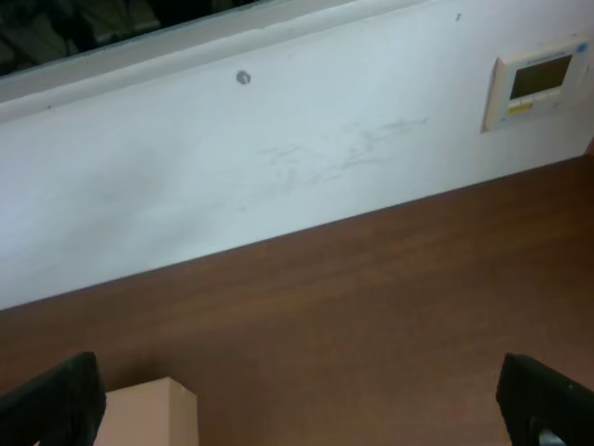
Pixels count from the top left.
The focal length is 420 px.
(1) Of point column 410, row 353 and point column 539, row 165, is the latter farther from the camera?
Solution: Yes
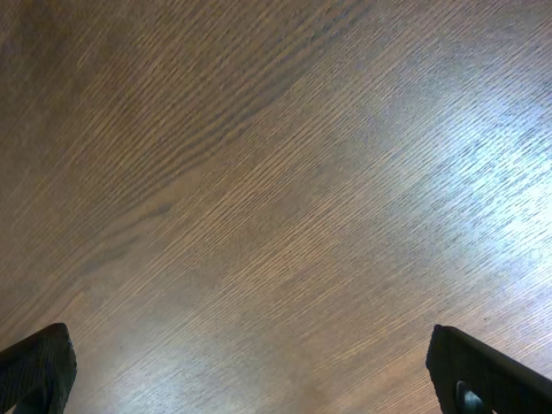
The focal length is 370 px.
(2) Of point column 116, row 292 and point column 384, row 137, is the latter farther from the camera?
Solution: No
